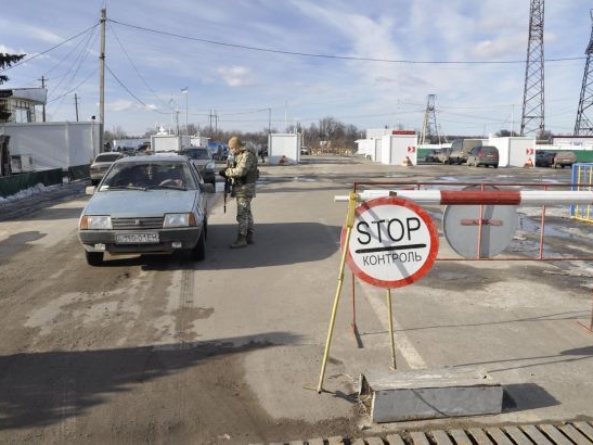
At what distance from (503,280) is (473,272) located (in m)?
0.47

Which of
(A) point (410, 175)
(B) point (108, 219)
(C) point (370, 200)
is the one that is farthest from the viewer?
(A) point (410, 175)

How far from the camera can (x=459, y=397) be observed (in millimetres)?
3632

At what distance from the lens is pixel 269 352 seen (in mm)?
4622

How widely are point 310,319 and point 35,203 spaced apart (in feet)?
47.3

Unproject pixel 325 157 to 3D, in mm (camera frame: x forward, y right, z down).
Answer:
(75874, 4128, -9118)

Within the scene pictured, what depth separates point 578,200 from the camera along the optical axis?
458 centimetres

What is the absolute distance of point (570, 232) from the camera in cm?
1124

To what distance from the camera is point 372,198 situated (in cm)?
418

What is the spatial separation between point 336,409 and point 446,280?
3.80 metres

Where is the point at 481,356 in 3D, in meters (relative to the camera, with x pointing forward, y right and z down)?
(4.53, 1.56, 1.12)

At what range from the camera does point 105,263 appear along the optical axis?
25.9 feet

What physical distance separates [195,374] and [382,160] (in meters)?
51.1

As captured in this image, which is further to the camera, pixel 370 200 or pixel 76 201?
pixel 76 201

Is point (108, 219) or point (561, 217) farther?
point (561, 217)

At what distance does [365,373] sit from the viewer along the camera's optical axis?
385cm

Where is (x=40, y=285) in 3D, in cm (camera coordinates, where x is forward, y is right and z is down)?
(683, -328, 81)

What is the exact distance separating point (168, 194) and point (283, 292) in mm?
2634

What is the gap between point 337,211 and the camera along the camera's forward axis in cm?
1401

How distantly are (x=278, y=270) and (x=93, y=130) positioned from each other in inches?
1261

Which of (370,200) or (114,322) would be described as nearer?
(370,200)

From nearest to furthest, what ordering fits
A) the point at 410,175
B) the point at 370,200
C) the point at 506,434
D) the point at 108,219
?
the point at 506,434, the point at 370,200, the point at 108,219, the point at 410,175

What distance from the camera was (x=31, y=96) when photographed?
1537 inches
